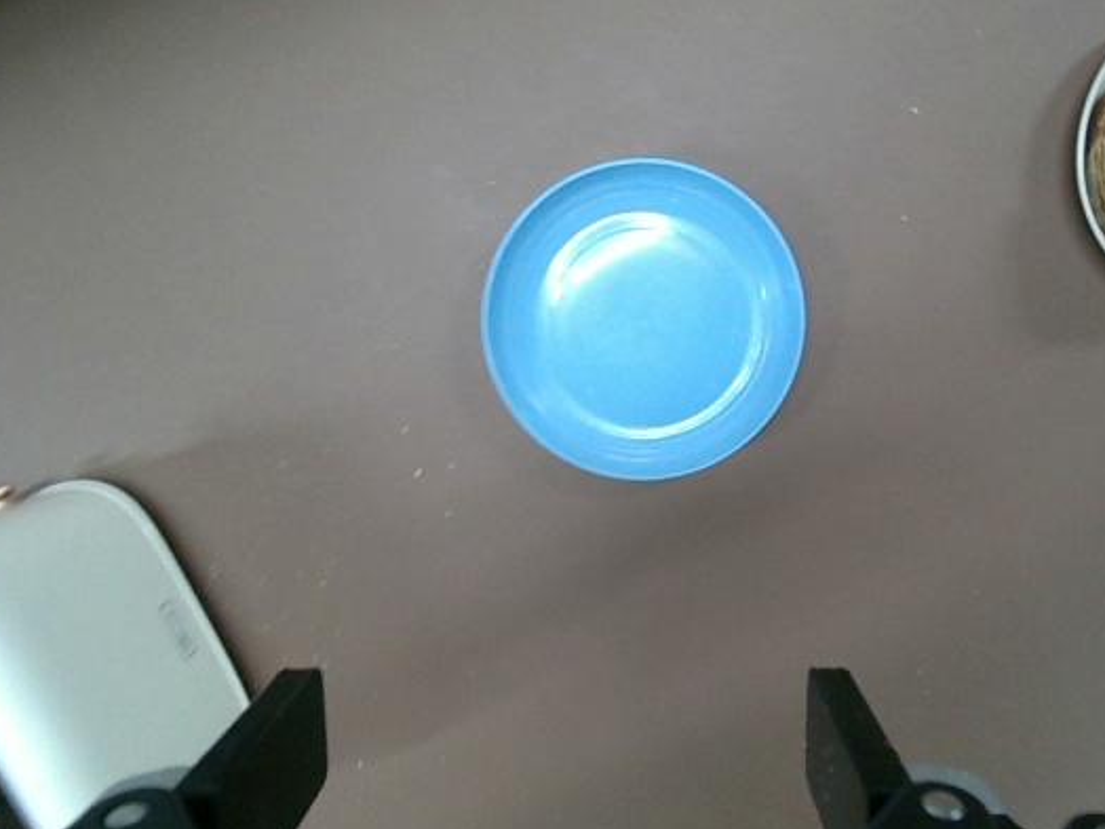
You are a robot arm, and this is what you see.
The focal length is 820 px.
How wide does the blue plate at pixel 644,302 measure? Roughly is fine. Reply in plain English.
roughly 20 centimeters
Can you tell how far the blue plate at pixel 644,302 is from the camera? Roughly is fine. Reply in plain English.
Approximately 52 centimeters.
